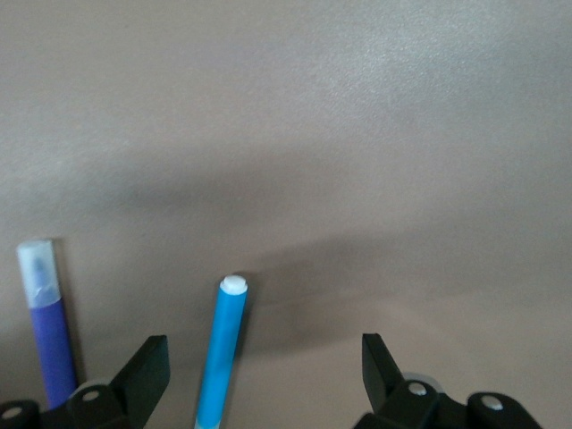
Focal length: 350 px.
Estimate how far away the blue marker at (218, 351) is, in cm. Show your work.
Actual span: about 1.6 cm
Edges: (208, 350), (235, 355)
Span in pixels = sqrt((235 - 208)^2 + (355 - 350)^2) = 27 px
Distance from the camera = focal length * actual span / span in pixels = 350 * 1.6 / 27 = 20.7 cm
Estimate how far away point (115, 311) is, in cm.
20.8
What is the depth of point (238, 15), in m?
0.169
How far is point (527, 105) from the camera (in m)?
0.178
